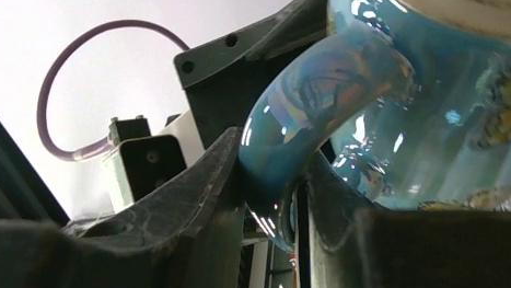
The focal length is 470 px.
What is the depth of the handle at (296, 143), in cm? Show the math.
Physical size ~ 5.9 cm
Edge pixels: (249, 208), (380, 32)
Size in the image = sqrt((380 - 249)**2 + (208 - 32)**2) = 219 px
Depth = focal length * physical size / size in the image = 470 * 5.9 / 219 = 12.7 cm
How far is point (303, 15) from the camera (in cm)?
23.1
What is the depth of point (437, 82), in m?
0.130
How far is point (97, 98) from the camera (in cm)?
91.1
